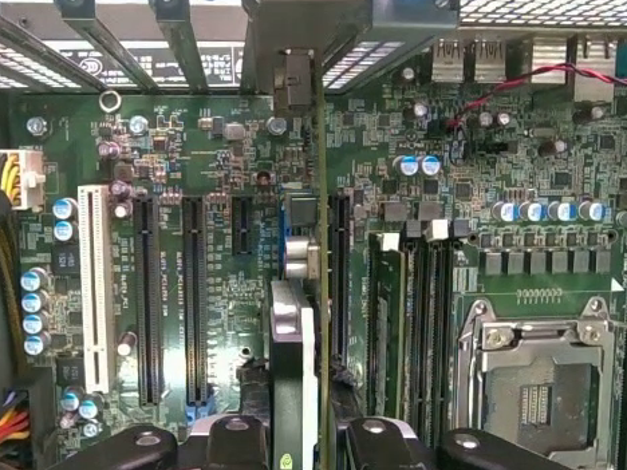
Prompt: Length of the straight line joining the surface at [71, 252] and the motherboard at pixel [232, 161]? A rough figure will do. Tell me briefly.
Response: Straight line: 77 mm.

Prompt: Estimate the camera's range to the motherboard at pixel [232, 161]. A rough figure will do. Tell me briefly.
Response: Its depth is about 223 mm.

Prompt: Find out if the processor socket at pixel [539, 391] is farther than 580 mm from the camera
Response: Nope

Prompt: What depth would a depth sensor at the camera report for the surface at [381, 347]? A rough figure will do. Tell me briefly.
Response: The surface at [381, 347] sits about 239 mm away.

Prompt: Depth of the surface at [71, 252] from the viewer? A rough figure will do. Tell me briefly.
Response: Looks like 213 mm.

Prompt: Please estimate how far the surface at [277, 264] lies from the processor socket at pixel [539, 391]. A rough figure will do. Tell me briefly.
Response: 137 mm

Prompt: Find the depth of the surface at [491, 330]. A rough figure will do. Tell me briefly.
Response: Maybe 247 mm.

